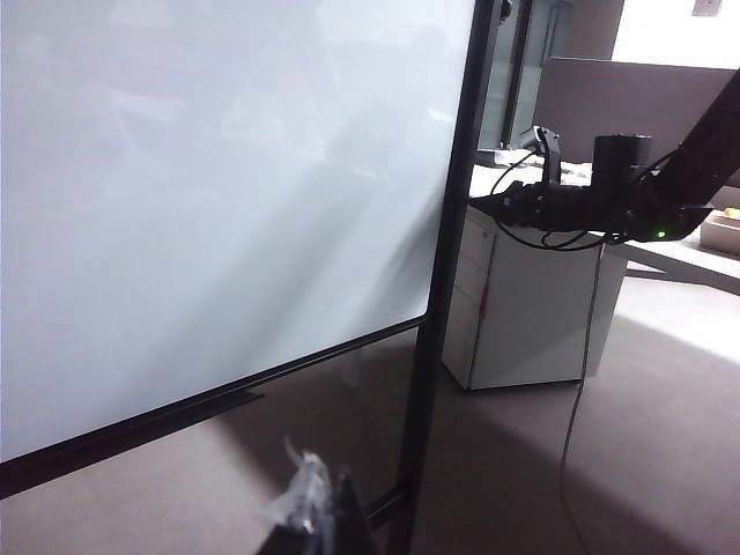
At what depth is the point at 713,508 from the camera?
1.368 m

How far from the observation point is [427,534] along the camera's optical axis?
119.7 centimetres

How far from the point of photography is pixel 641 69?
1524 mm

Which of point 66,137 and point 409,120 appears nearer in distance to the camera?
point 66,137

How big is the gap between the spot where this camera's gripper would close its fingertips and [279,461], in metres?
1.383

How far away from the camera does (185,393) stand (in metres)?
0.521

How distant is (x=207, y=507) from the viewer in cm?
122.3

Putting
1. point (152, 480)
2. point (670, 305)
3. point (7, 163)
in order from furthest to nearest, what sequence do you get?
point (670, 305), point (152, 480), point (7, 163)

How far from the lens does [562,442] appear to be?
156.3 centimetres

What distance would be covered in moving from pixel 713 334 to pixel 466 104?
2.287m

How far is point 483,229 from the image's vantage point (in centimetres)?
158.6

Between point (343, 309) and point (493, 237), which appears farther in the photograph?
point (493, 237)

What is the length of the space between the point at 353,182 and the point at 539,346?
137.2 cm

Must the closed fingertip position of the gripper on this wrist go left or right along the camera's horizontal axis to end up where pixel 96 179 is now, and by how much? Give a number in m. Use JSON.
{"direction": "left", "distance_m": 0.205}

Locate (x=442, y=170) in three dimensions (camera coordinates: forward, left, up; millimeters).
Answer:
(688, -82, 142)

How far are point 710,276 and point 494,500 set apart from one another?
0.756 meters

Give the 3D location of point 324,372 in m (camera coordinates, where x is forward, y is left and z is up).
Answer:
(1.788, 0.189, -0.321)

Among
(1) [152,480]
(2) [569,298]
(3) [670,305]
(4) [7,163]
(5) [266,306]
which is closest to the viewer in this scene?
(4) [7,163]

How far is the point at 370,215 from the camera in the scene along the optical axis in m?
0.622

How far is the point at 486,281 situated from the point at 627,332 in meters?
1.096

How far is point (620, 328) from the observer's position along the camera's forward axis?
2.379 m

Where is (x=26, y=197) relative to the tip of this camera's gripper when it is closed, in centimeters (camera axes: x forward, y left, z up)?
(27.4, 23.8, 9.5)

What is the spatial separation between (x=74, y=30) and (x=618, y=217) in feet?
1.854

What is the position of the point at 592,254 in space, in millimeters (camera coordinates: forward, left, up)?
(1714, -692, 78)

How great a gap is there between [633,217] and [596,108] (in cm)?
118.2

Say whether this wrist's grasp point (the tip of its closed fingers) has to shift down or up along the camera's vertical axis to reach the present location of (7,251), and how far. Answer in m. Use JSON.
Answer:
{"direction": "up", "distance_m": 0.057}

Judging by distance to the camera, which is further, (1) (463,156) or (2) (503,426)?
(2) (503,426)
